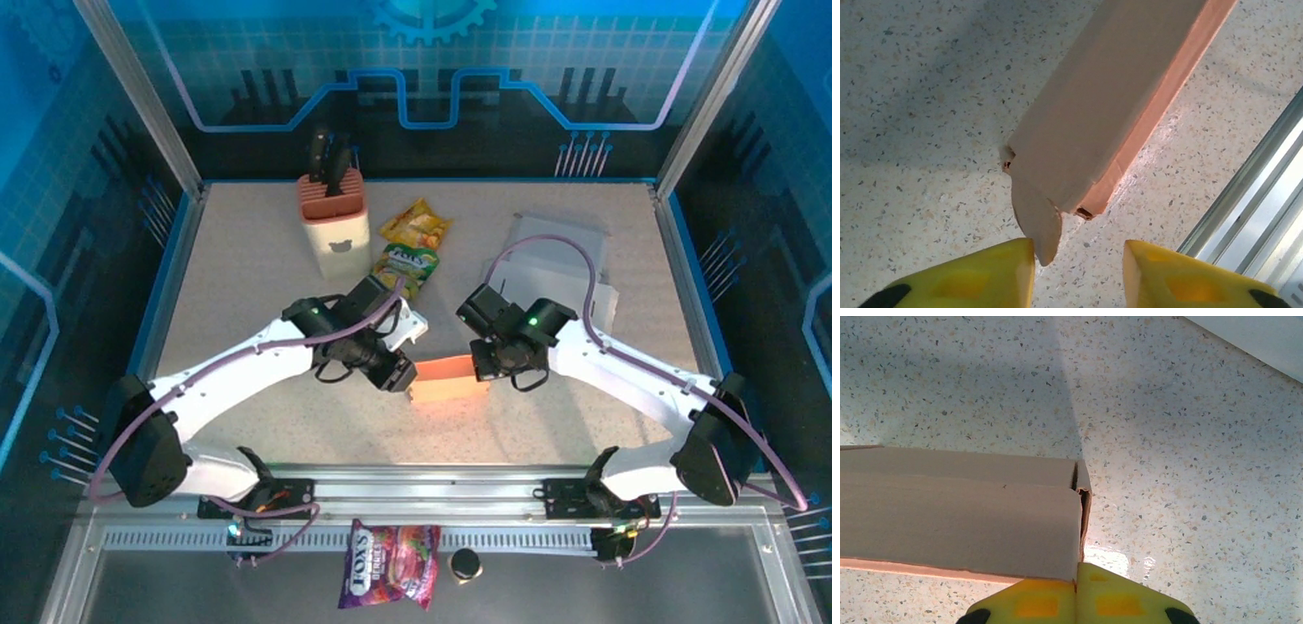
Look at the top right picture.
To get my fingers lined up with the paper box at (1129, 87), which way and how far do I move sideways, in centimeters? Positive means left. -1.6
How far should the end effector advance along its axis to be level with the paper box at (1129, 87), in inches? 1.2
